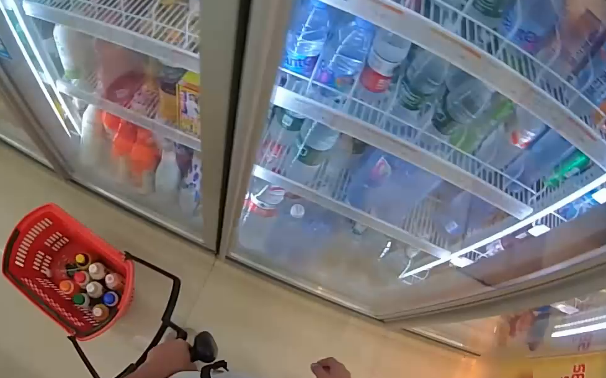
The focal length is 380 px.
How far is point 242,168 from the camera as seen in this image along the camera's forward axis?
0.611m

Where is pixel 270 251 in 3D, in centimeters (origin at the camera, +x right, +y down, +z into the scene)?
(-11.2, 22.4, 135.3)

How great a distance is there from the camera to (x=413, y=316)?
1.538 meters

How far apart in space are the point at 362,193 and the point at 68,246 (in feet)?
3.679

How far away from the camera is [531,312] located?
1.366 metres

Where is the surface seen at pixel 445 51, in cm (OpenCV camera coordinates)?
(20.9, -18.9, 49.1)

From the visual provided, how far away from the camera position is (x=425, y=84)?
0.640m

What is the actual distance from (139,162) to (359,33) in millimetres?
900

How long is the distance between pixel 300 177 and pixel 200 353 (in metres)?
0.560

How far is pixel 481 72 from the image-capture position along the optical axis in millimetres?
502

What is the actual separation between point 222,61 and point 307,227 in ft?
2.757

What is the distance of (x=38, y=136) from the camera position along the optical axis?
1.015 metres

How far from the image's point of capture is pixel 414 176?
975mm

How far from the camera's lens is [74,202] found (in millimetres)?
1452

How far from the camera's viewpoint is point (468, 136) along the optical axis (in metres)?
0.664

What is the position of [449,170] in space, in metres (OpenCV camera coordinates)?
(0.312, -0.036, 0.764)

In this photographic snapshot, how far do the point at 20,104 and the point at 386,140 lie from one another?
3.254 feet
